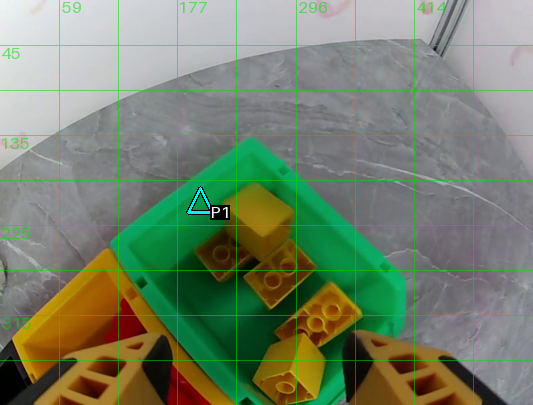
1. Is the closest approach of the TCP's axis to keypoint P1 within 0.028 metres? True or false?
False.
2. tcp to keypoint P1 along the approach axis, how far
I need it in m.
0.105
